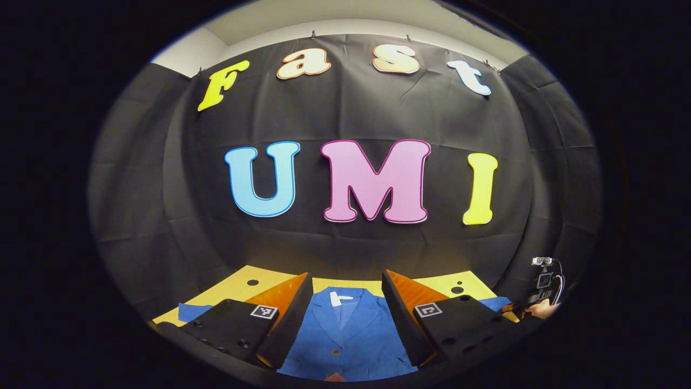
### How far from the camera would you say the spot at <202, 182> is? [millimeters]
Around 608 millimeters.

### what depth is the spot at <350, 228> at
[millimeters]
Around 573 millimeters.

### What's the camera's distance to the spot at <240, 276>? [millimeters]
Around 581 millimeters.

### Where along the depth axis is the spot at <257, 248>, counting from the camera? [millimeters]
Around 648 millimeters.

